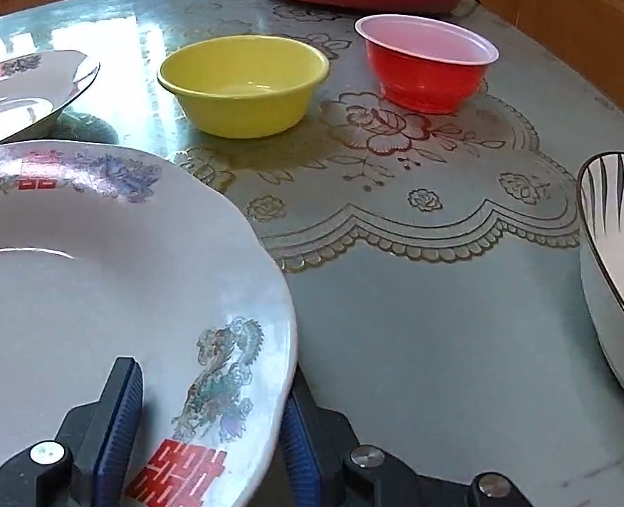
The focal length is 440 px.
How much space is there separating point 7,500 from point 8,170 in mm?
156

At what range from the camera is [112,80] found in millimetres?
362

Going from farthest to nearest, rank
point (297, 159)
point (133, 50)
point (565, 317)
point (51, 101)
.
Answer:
point (133, 50) → point (51, 101) → point (297, 159) → point (565, 317)

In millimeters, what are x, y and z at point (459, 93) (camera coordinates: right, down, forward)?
(116, -117, 304)

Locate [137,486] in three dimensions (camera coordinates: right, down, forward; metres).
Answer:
(-0.039, 0.057, 0.088)

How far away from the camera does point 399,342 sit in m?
0.19

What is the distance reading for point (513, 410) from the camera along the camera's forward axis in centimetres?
16.6

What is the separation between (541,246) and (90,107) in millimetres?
353

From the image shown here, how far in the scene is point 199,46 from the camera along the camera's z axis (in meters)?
0.30

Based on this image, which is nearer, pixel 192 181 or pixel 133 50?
pixel 192 181

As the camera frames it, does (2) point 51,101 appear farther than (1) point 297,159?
Yes

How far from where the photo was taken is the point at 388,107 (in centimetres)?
33.3

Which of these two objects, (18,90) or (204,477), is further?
(18,90)

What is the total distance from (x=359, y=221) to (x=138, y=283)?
0.13 m

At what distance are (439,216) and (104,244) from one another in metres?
0.18

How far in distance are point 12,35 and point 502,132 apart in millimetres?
705

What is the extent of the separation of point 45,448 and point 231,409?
47 millimetres

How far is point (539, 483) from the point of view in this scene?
0.468 ft

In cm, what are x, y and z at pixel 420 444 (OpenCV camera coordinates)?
(4.5, 7.2, 15.5)

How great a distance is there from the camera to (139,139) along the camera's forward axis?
286mm

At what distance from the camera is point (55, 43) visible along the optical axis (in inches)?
18.12

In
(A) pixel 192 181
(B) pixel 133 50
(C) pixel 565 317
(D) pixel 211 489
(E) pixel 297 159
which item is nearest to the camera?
(D) pixel 211 489

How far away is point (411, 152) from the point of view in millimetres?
291
